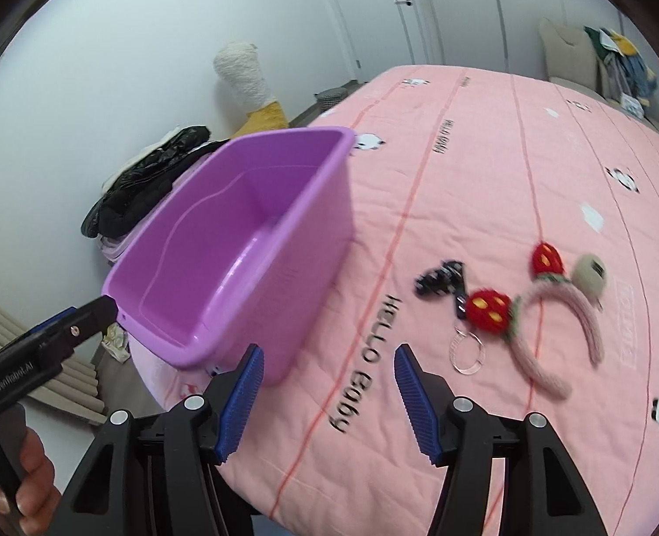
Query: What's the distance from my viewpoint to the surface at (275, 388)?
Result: 32.8 centimeters
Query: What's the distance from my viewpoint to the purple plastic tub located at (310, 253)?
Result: 31.2 centimeters
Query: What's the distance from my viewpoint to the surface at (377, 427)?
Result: 27.1 centimeters
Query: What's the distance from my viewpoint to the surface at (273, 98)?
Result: 148.0 centimeters
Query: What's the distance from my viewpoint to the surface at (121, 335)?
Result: 108.0 centimeters
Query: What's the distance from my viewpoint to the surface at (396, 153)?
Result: 58.2 centimeters
